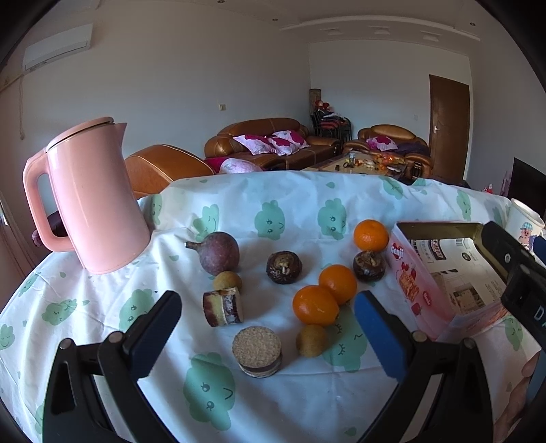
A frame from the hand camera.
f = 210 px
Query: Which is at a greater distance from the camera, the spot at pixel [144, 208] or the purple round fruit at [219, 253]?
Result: The spot at pixel [144, 208]
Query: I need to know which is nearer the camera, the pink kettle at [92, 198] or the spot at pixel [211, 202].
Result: The pink kettle at [92, 198]
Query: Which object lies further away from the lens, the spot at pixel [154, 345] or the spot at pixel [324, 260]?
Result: The spot at pixel [324, 260]
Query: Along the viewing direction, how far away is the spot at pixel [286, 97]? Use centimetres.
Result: 326.8 cm
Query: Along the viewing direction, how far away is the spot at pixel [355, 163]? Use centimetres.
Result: 181.3 cm
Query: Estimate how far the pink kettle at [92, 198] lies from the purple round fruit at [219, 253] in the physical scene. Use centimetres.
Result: 19.5 cm
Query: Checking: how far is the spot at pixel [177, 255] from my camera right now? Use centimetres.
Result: 25.2 cm
